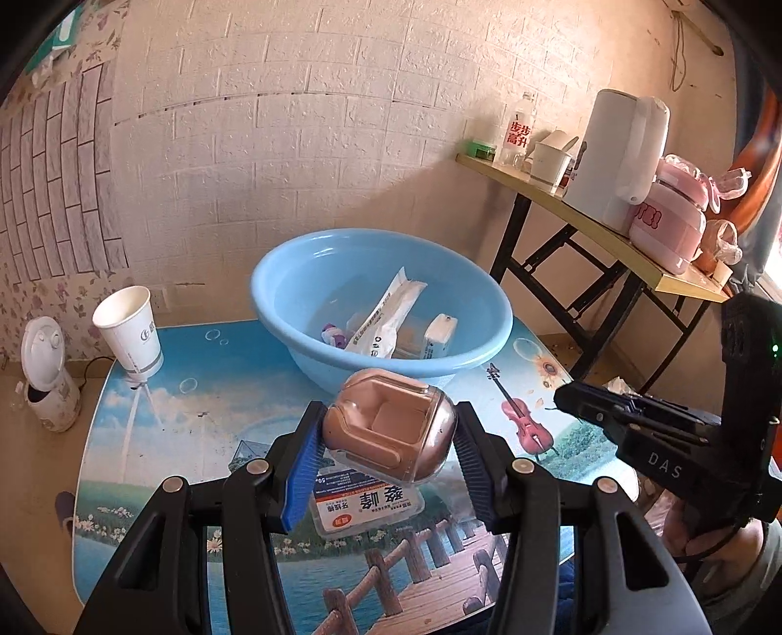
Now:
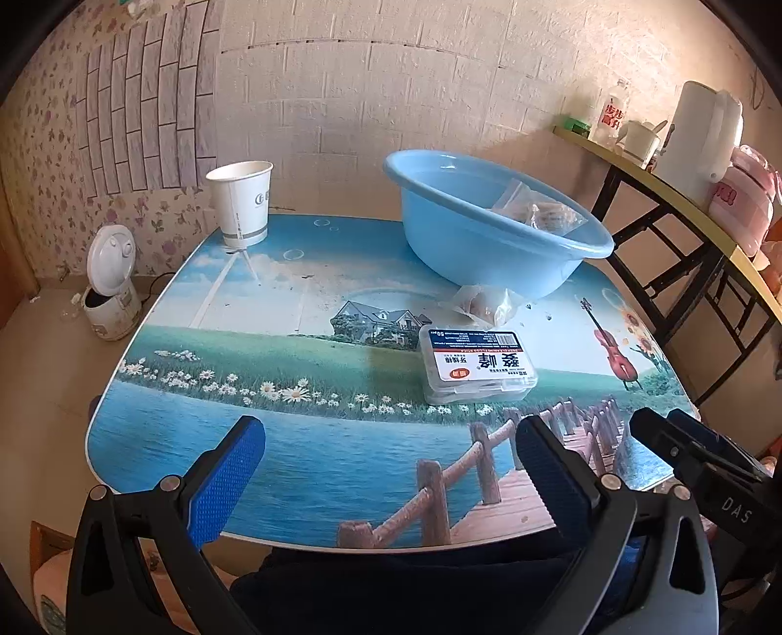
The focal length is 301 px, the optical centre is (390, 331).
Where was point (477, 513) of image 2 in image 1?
[382, 623]
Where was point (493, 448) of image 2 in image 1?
[389, 569]
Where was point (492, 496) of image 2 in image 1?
[394, 608]
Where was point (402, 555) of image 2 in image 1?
out of view
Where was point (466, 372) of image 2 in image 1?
[348, 518]
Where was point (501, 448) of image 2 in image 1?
[396, 568]
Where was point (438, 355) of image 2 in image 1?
[320, 506]
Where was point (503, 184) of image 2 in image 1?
[393, 254]
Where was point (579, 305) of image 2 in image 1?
[485, 375]
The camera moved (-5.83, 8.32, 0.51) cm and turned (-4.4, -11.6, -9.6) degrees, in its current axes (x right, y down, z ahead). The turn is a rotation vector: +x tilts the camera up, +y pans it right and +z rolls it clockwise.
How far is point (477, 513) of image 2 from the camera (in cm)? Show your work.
Same point in image 1: (382, 623)
Lens distortion: too large to triangulate
Depth ≈ 14.2 cm
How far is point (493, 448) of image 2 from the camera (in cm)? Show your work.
Same point in image 1: (389, 569)
Lens distortion: too large to triangulate
Depth ≈ 17.3 cm
